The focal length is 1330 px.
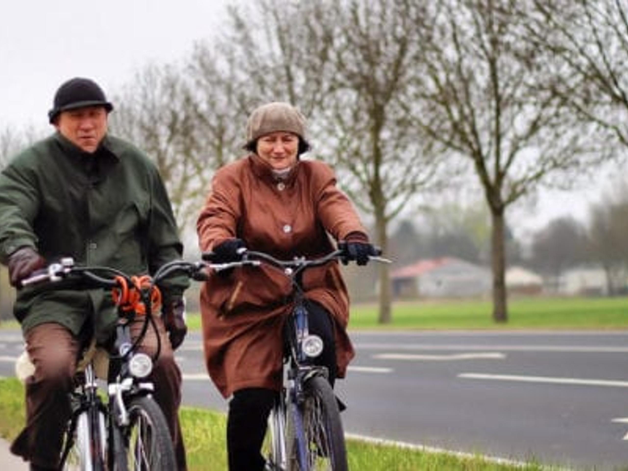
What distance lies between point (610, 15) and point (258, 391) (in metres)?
23.6

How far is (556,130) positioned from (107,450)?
27147 millimetres

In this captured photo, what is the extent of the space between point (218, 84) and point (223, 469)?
3123cm

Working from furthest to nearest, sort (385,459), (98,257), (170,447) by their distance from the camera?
(385,459) → (98,257) → (170,447)

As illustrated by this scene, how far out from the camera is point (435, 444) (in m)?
8.52

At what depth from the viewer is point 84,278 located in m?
4.87

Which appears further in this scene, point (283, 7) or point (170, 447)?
point (283, 7)

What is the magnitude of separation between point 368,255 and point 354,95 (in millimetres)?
31673

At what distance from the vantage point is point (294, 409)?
16.5ft

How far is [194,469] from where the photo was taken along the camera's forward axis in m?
7.37

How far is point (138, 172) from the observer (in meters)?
5.36

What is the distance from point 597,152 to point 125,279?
2659cm

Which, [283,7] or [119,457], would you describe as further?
[283,7]

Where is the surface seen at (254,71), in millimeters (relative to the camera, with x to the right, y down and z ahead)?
(-1674, -4565, 37042)

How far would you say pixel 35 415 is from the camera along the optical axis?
16.2ft

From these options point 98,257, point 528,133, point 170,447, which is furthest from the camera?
point 528,133

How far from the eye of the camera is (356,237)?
506 centimetres

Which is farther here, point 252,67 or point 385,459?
point 252,67

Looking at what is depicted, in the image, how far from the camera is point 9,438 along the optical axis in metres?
9.58

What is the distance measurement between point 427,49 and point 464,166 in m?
4.97

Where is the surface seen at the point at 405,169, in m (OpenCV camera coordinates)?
(2.56, -1.86, 37.21)

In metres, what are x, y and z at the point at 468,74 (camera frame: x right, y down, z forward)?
(3.85, -3.99, 32.90)

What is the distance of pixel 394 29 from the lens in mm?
34964
